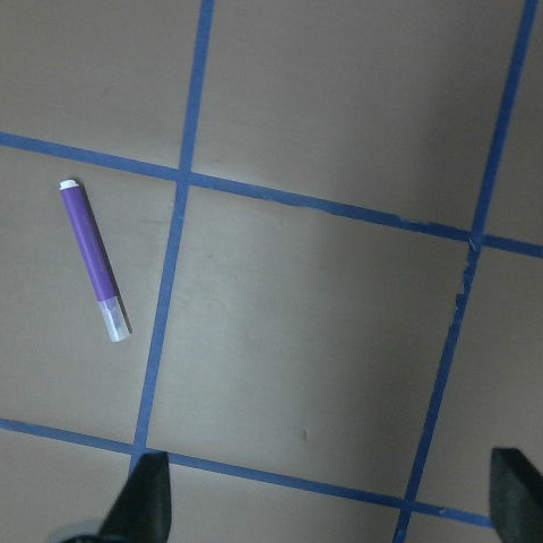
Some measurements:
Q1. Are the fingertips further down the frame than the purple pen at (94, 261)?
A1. Yes

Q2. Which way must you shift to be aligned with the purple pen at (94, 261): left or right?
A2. Left

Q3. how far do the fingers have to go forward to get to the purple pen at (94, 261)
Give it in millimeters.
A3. Around 268 mm

